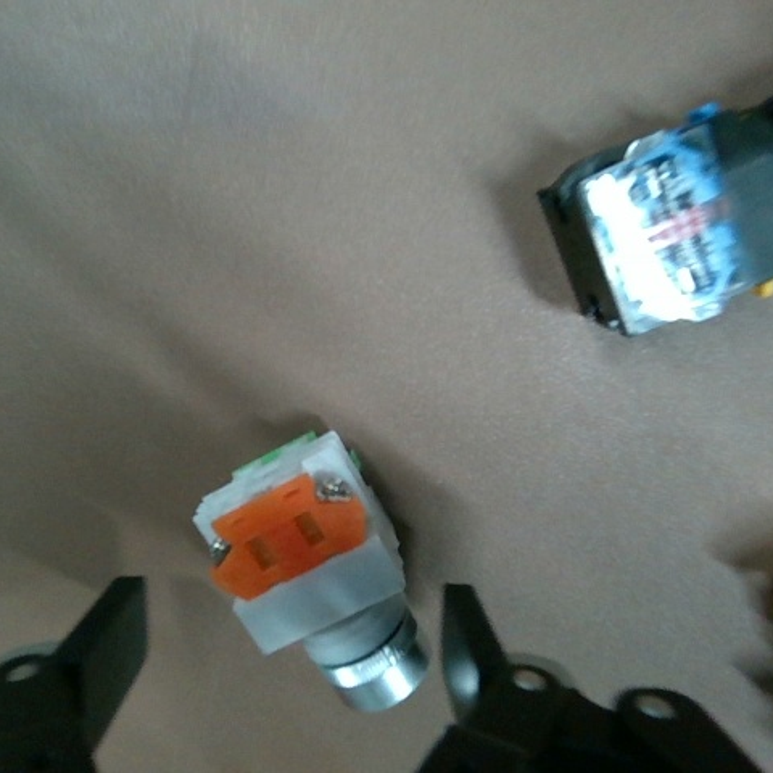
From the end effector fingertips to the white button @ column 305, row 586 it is 0.041 m.
